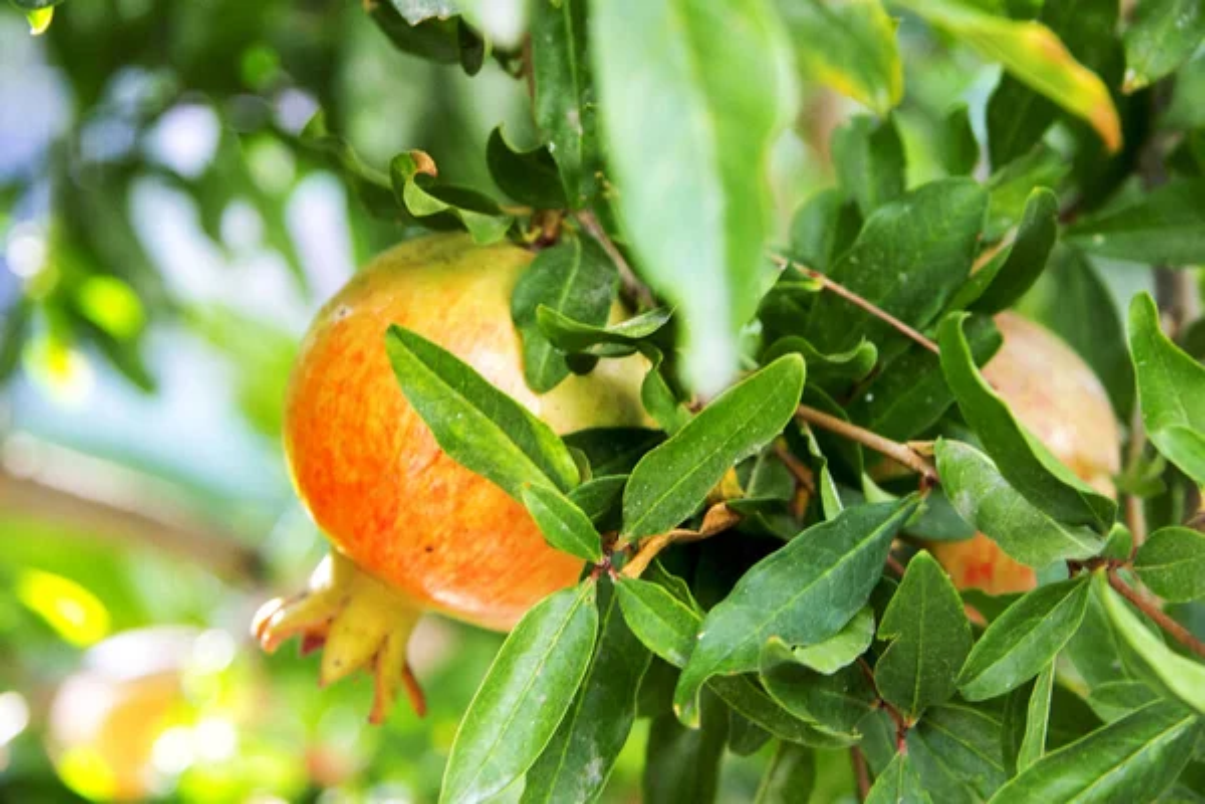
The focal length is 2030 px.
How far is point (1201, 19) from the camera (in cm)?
47.3
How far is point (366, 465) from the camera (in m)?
0.43
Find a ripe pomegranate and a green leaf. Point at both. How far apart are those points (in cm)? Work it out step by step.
Ripe pomegranate: pixel (406, 475), depth ≈ 42.6 cm
Green leaf: pixel (796, 593), depth ≈ 38.3 cm
Offset in the image plane ≈ 8.0 cm
Depth offset = 42.6 - 38.3 = 4.3 cm
Total distance = √(offset in the image plane² + depth offset²) = √(8.0² + 4.3²) = 9.1 cm
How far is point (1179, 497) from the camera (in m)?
0.50
